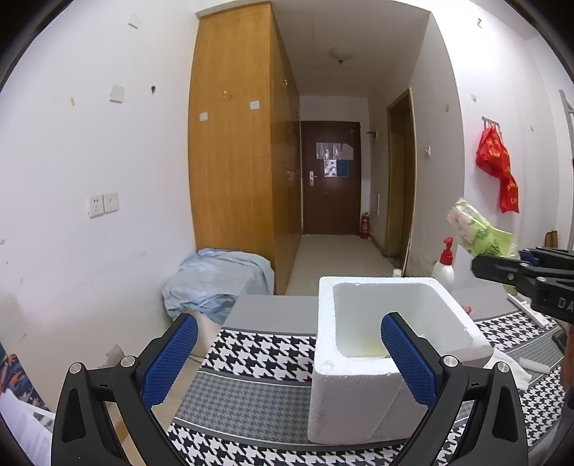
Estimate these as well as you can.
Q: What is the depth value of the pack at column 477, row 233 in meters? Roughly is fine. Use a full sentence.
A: From the viewpoint of this photo, the pack at column 477, row 233 is 0.13 m away.
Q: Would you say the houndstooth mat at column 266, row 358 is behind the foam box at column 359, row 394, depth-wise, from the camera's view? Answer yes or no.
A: yes
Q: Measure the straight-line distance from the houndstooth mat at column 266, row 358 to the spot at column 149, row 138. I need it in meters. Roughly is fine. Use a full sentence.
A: The distance separating the houndstooth mat at column 266, row 358 and the spot at column 149, row 138 is roughly 1.19 m.
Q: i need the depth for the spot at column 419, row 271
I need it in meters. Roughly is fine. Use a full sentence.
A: Looking through the camera, the spot at column 419, row 271 is about 1.77 m away.
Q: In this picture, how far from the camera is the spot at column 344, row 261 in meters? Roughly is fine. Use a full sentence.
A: The range from the camera to the spot at column 344, row 261 is 2.72 m.
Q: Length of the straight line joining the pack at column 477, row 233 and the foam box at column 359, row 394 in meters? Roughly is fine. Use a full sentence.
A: The vector from the pack at column 477, row 233 to the foam box at column 359, row 394 has a length of 0.16 m.
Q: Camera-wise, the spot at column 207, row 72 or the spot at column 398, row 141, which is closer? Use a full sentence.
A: From the camera's viewpoint, the closer of the spot at column 207, row 72 and the spot at column 398, row 141 is the spot at column 207, row 72.
